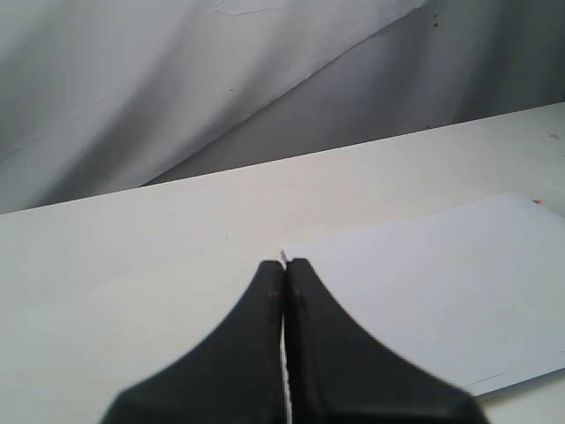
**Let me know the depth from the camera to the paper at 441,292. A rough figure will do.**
Approximately 16 inches.

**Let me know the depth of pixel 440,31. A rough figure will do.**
Approximately 40 inches.

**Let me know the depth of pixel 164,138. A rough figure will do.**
Approximately 35 inches.

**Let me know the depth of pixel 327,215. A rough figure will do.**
Approximately 22 inches.

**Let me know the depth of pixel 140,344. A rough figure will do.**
Approximately 15 inches.

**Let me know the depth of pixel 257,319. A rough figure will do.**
Approximately 3 inches.

